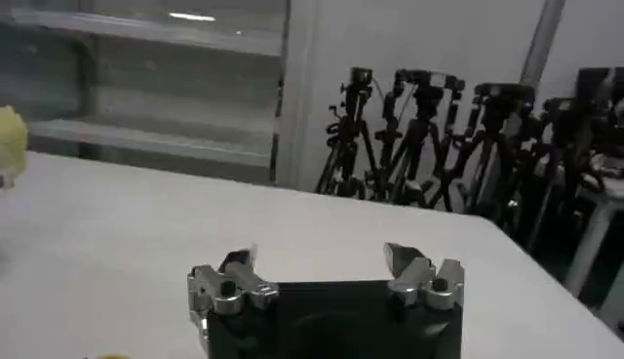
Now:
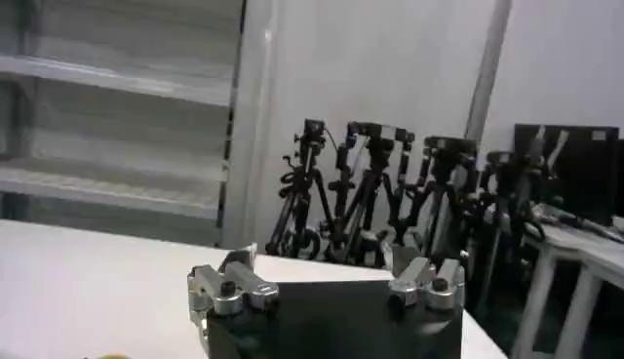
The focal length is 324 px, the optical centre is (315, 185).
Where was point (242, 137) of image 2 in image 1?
[291, 89]
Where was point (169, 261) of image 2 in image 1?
[240, 198]
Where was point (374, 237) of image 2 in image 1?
[419, 187]
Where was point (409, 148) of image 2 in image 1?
[458, 97]
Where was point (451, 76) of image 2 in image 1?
[510, 16]
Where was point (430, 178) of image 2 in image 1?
[480, 127]
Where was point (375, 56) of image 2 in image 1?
out of view
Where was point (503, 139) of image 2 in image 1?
[565, 84]
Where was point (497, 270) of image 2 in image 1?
[546, 222]
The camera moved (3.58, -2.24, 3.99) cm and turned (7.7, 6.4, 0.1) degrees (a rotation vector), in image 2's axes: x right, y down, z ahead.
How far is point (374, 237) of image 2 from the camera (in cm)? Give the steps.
Same point in image 1: (419, 187)
Lens distortion: small
With the camera's turn undone = (419, 187) rotated by (-7.7, -6.4, -0.1) degrees = (381, 230)
Shift in x = 381 - 374 = 7 px, too small to triangulate
Estimated depth ≈ 128.1 cm
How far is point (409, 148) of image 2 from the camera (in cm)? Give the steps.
Same point in image 1: (458, 97)
Lens distortion: small
With the camera's turn undone = (458, 97) rotated by (-7.7, -6.4, -0.1) degrees = (413, 145)
Shift in x = 413 - 409 = 4 px, too small to triangulate
Estimated depth ≈ 129.6 cm
